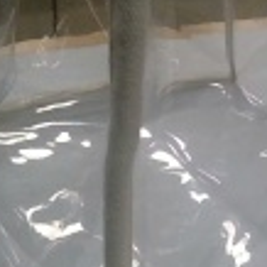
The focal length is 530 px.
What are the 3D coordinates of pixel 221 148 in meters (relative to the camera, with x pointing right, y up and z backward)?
(0.052, -0.009, -0.310)

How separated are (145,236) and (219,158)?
3.29 inches

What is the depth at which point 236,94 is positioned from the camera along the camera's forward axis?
1.253 ft

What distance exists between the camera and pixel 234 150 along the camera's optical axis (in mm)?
308

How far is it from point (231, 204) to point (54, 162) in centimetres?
9.8

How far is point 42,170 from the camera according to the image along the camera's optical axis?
28.4 centimetres

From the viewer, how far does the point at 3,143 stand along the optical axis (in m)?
0.310

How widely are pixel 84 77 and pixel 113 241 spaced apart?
307 millimetres

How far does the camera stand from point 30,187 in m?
0.270

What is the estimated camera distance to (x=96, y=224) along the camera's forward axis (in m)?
0.243

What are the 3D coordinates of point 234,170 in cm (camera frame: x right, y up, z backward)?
(5.5, -2.0, -28.7)

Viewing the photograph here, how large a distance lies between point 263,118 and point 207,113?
0.037 metres

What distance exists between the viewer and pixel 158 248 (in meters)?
0.228

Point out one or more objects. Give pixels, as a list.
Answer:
- clear box (238, 236)

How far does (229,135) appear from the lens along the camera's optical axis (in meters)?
0.323
